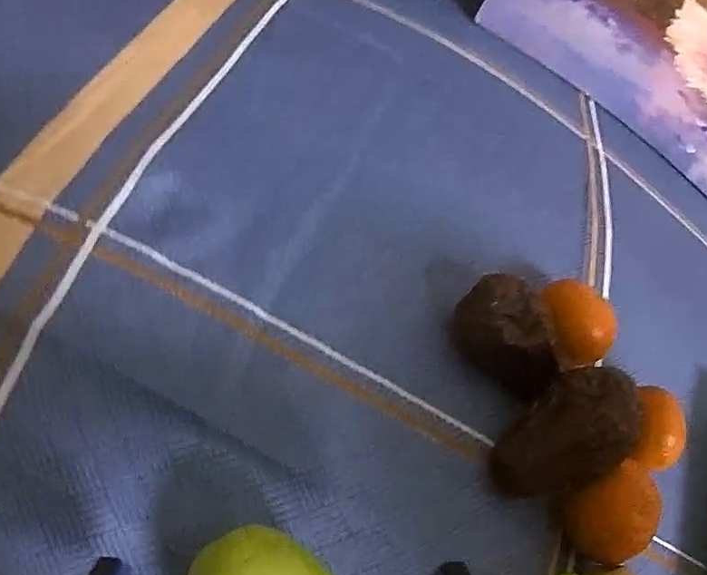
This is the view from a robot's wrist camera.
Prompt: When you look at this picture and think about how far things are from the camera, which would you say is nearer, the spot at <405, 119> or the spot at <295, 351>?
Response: The spot at <295, 351> is nearer.

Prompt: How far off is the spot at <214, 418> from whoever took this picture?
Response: The depth is 0.155 m.

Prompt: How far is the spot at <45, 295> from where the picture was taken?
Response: 0.153 m or so.

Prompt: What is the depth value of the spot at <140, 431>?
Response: The depth is 0.144 m.

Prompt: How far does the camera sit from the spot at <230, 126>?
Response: 0.216 m or so.

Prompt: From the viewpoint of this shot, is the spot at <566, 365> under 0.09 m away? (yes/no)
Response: no

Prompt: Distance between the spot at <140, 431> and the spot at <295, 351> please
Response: Somewhere around 0.056 m.

